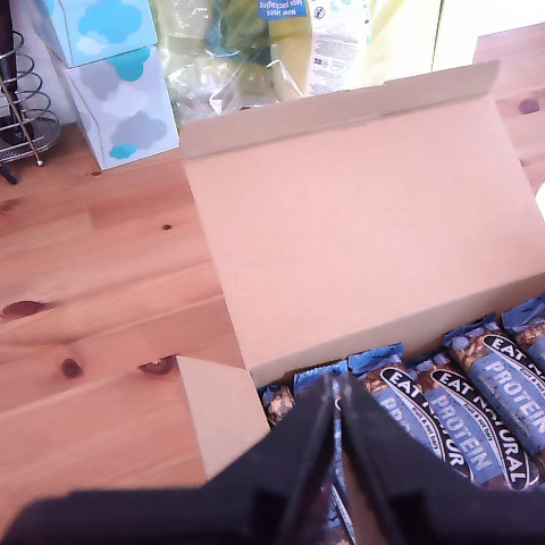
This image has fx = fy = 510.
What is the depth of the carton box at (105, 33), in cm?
54.5
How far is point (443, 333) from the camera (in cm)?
36.6
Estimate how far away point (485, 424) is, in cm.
33.0
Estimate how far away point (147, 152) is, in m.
0.624
